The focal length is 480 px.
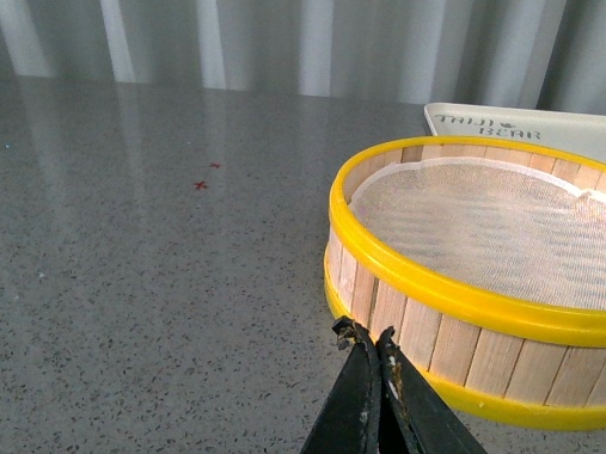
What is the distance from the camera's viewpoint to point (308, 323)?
27.4cm

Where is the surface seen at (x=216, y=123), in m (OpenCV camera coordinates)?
(-0.107, -0.128, 0.607)

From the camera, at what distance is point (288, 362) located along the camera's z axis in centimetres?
24.6

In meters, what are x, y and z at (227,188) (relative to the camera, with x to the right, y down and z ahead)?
(-0.067, -0.034, 0.434)

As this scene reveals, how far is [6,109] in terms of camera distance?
62.5 centimetres

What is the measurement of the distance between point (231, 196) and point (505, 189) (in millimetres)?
226

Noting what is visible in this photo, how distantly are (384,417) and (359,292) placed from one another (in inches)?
6.46

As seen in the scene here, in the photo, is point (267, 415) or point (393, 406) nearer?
point (393, 406)

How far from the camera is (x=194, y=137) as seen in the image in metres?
0.550

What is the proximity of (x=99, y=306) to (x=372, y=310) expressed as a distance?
0.161 meters

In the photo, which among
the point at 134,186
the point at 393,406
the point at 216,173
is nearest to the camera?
the point at 393,406

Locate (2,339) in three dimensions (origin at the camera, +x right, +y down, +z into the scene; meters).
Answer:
(-0.160, 0.060, 0.256)

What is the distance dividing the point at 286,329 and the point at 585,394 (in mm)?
152

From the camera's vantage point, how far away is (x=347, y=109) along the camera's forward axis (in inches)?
27.21

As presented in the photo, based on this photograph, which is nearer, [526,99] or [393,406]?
[393,406]

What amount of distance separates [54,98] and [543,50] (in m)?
0.680

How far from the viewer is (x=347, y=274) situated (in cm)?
25.3

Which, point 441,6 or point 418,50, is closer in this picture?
point 441,6

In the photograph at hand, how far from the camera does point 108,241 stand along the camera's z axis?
347 mm

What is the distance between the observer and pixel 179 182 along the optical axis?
44.2cm

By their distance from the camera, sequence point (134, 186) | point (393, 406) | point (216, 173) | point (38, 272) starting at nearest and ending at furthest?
point (393, 406), point (38, 272), point (134, 186), point (216, 173)

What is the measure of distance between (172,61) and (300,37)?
199mm

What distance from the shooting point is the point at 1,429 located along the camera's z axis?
208 mm
